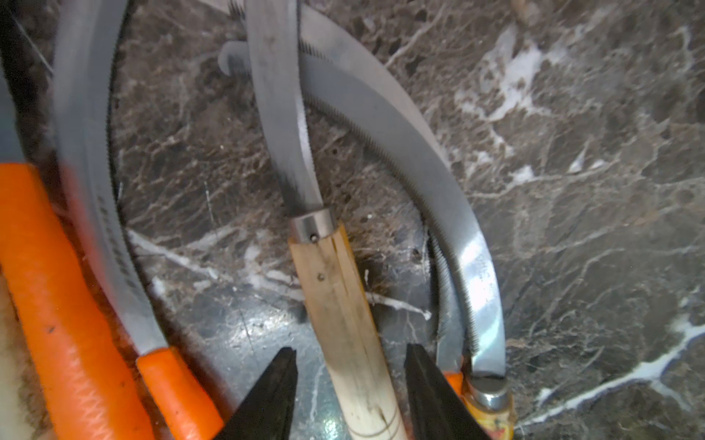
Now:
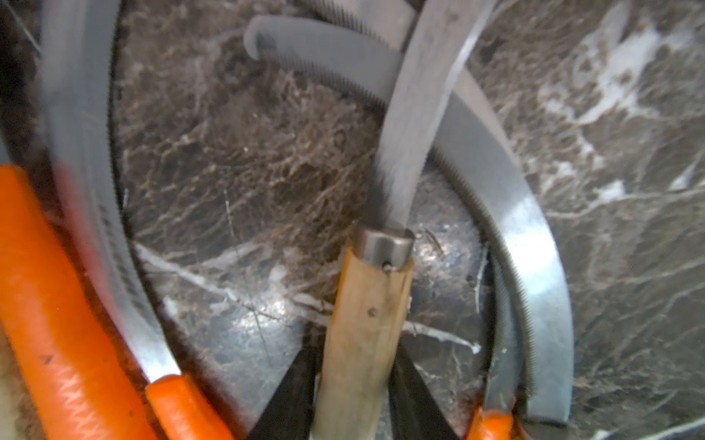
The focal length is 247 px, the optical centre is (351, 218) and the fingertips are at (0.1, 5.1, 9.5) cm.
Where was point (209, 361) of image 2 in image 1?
[193, 336]
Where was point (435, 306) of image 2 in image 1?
[389, 278]
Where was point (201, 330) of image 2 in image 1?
[186, 307]
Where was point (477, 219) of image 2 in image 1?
[415, 200]
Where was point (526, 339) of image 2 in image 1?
[463, 301]
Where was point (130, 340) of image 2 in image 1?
[123, 317]
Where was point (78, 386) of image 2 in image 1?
[76, 355]
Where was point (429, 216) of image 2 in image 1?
[377, 199]
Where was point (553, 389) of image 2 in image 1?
[491, 345]
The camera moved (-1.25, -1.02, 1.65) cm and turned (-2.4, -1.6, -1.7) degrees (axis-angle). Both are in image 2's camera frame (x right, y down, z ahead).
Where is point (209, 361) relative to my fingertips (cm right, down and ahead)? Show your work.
Same point in image 1: (193, 336)
Lens distortion: small
With the camera's turn undone = (193, 336) rotated by (2.4, 1.6, 1.7) degrees = (202, 317)
Shift in y = 317 - 361 = -44 px
Pixels from centre = 317 - 218 = 99 px
Depth = (focal length · move down - pixels from centre · move ahead) / shift = (247 · (-1.02) - 99 · 1.65) / (-44) = (-251.94 - 163.35) / (-44) = -415.29 / (-44) = 9.4 cm
Right of the camera ≈ -5.5 cm
Down from the camera ≈ 5.1 cm
Offset = (right, down, depth) - fingertips = (-5.5, 5.1, 9.4) - (0.1, 5.1, 9.5) = (-5.6, 0.0, -0.1) cm
Between the fingers? no
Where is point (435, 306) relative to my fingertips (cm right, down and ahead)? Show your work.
Same point in image 1: (389, 278)
Lens distortion: small
With the camera's turn undone = (389, 278) rotated by (2.4, 1.6, 1.7) degrees = (394, 269)
Shift in x = 394 - 435 = -41 px
Pixels from centre = 394 - 351 = 43 px
Depth = (focal length · move right - pixels from centre · move ahead) / shift = (247 · (-1.25) - 43 · 1.65) / (-41) = (-308.75 - 70.95) / (-41) = -379.7 / (-41) = 9.3 cm
Right of the camera ≈ 3.2 cm
Down from the camera ≈ 3.1 cm
Offset = (right, down, depth) - fingertips = (3.2, 3.1, 9.3) - (0.1, 5.1, 9.5) = (3.1, -2.0, -0.2) cm
Between the fingers? no
